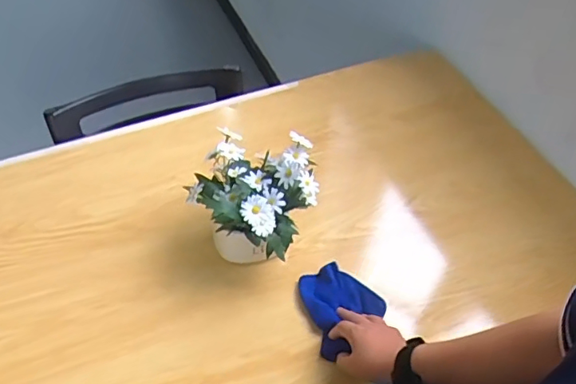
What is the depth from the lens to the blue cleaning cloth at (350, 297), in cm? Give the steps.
Edge pixels: (326, 264), (382, 318)
Actual size across the view ≈ 10.9 cm
Size in the image = sqrt((382 - 326)^2 + (318 - 264)^2) = 78 px
Focal length ≈ 520 px
Distance = focal length * actual size / size in the image = 520 * 10.9 / 78 = 72.7 cm
